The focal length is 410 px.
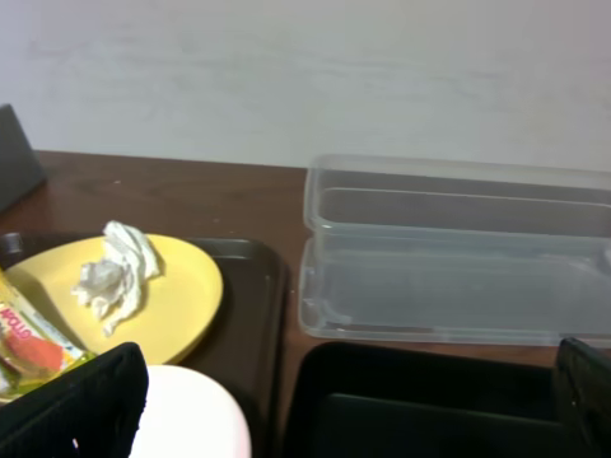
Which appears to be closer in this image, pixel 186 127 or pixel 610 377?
pixel 610 377

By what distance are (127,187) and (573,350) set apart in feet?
1.811

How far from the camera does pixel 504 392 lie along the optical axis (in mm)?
260

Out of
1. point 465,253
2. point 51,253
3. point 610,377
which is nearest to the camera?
point 610,377

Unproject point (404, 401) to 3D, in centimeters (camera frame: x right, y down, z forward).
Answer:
(6.8, 11.8, 27.7)

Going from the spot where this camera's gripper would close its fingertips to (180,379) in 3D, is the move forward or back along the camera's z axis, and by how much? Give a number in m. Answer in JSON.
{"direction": "forward", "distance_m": 0.144}

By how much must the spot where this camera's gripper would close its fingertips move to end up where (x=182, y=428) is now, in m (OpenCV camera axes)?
(-0.077, 0.079, 0.146)

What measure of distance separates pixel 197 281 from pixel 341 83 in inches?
13.27

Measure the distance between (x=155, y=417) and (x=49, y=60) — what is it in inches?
21.19

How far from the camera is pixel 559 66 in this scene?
508 mm

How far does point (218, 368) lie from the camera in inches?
11.91

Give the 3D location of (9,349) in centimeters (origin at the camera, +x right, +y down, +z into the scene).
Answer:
(-20.0, 8.2, 29.8)

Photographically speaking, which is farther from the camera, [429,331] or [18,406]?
[429,331]

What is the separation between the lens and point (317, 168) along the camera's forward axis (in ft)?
1.178

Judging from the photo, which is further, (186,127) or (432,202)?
(186,127)

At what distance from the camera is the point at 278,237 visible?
0.456m

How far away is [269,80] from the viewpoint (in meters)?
0.562

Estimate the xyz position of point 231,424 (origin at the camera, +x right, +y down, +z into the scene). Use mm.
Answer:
(-38, 101, 218)

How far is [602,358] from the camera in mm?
75

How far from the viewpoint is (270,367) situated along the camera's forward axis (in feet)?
0.990

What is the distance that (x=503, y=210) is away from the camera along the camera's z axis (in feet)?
1.291

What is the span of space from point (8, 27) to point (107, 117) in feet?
0.496

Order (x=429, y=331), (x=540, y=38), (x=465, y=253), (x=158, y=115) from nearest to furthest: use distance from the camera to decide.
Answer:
(x=465, y=253)
(x=429, y=331)
(x=540, y=38)
(x=158, y=115)

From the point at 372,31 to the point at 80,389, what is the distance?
1.752ft

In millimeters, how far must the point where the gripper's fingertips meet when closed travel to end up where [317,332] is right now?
240

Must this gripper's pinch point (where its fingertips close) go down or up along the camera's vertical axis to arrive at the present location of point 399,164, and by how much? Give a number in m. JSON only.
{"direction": "up", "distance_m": 0.094}

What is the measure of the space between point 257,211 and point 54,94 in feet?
1.154
